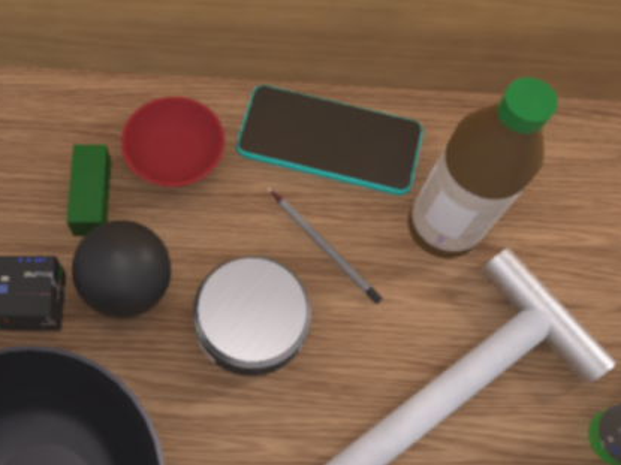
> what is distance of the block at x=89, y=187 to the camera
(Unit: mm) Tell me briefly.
Close to 535 millimetres.
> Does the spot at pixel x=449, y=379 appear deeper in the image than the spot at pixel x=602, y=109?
no
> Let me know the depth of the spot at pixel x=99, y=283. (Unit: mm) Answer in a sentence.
Its depth is about 467 millimetres.
